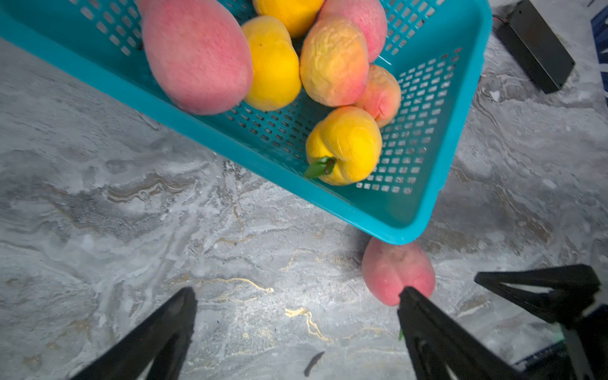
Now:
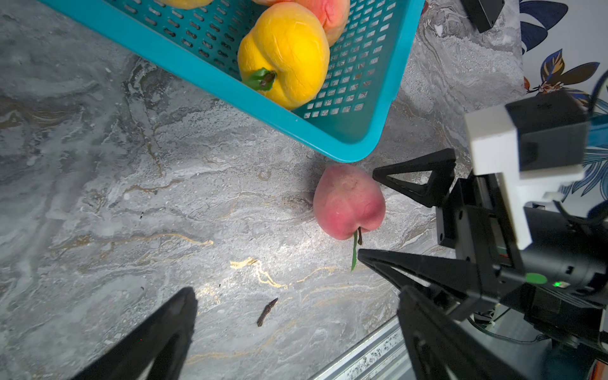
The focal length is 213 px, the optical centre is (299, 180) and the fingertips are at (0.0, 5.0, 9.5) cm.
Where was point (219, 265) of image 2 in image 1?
[277, 311]
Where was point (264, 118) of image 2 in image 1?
[319, 204]
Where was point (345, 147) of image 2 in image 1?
[394, 231]
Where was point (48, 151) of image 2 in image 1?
[173, 210]
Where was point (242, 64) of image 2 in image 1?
[309, 151]
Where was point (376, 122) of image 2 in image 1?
[424, 209]
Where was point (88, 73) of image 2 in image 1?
[202, 156]
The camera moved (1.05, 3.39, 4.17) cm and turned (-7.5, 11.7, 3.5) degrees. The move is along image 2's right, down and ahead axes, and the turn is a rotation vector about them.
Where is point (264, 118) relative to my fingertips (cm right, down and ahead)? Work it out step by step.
Match in image 1: (319, 204)
Lens distortion: small, but non-square pixels can throw off triangulation
Estimated depth ≈ 12.8 cm
Right of the camera ≈ -2.1 cm
Down from the camera ≈ -3.5 cm
From the fingertips = (right, down, depth) − fingertips = (-2.1, -3.5, 12.8) − (0.0, 5.0, 9.5) = (-2.1, -8.5, 3.3) cm
Between the fingers? no
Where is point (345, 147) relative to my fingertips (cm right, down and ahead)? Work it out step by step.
Match in image 1: (394, 231)
Lens distortion: small, but non-square pixels can throw off triangulation
Estimated depth ≈ 15.3 cm
Right of the camera ≈ 3.3 cm
Down from the camera ≈ -2.2 cm
From the fingertips = (right, down, depth) − fingertips = (3.3, -2.2, 15.3) − (0.0, 5.0, 9.5) = (3.3, -7.2, 5.8) cm
Between the fingers? no
